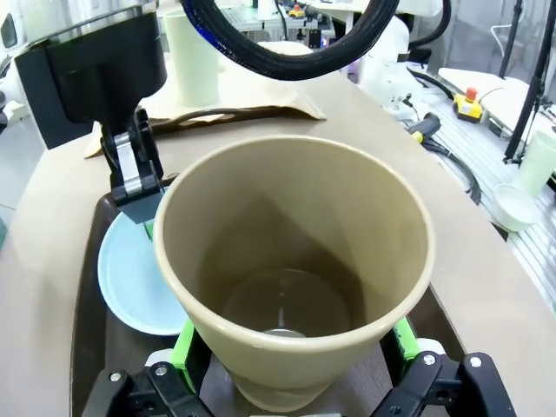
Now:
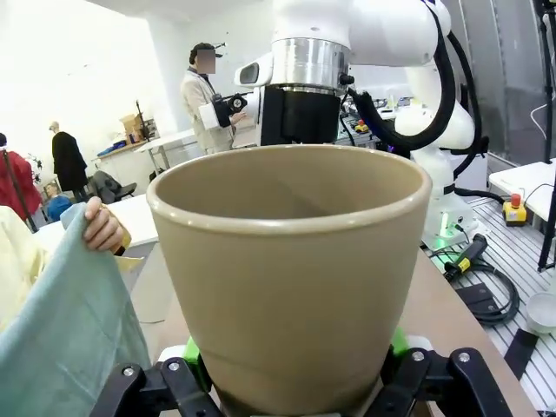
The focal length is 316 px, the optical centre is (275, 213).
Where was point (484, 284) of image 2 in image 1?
[440, 164]
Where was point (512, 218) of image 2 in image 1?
[464, 111]
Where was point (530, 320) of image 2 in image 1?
[499, 211]
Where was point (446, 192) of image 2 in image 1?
[398, 60]
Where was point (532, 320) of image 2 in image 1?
[504, 211]
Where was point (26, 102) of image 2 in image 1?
out of view
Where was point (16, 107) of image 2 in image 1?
out of view
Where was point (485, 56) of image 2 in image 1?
out of view
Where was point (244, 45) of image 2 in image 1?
out of view
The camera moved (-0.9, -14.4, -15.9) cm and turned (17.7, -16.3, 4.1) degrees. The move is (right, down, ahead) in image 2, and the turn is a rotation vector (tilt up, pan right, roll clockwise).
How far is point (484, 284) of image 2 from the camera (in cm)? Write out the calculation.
In image 1: (440, 164)
Lens distortion: too large to triangulate
Depth ≈ 67.2 cm
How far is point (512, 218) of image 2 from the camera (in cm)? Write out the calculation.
In image 1: (464, 111)
Lens distortion: too large to triangulate
Depth ≈ 84.1 cm
